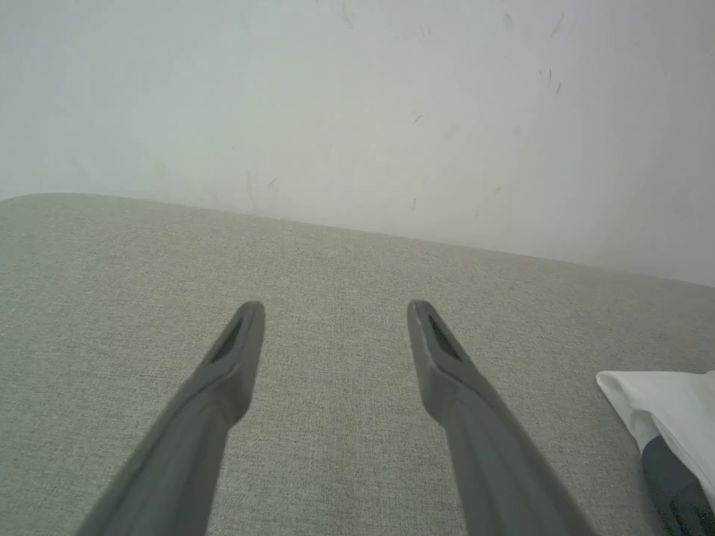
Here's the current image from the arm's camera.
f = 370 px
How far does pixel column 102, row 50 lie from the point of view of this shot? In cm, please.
Around 46.0 cm.
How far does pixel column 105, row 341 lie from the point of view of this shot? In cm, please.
Around 24.6 cm.
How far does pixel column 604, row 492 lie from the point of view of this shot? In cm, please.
Around 21.3 cm.
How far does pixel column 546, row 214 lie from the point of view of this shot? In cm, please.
Around 59.6 cm.
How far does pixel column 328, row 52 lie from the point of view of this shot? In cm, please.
Around 46.3 cm.
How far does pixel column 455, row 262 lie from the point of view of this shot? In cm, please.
Around 40.9 cm.
